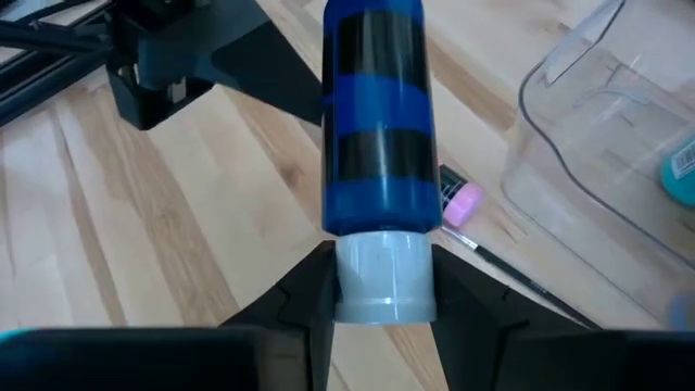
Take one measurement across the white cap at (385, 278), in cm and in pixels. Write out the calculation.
Actual size: about 2.3 cm
Opposite edges: (385, 231), (385, 324)
Size in pixels = 324 - 231 = 93 px
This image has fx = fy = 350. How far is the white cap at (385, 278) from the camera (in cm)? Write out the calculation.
Depth = focal length * actual size / size in pixels = 350 * 2.3 / 93 = 8.7 cm
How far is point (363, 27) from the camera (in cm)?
10.3
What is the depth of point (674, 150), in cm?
27.6
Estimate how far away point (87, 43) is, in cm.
41.1
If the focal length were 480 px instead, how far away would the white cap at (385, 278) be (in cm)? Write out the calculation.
Depth = focal length * actual size / size in pixels = 480 * 2.3 / 93 = 11.9 cm
